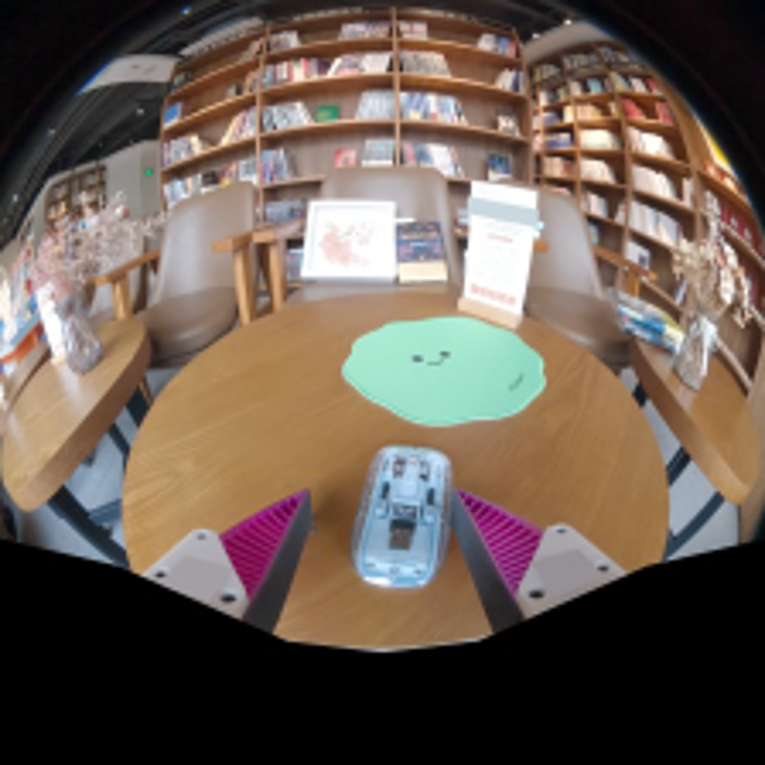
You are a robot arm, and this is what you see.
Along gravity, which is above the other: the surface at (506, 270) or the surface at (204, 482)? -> the surface at (506, 270)
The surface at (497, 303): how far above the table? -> ~1.1 inches
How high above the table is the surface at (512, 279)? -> ~2.9 inches
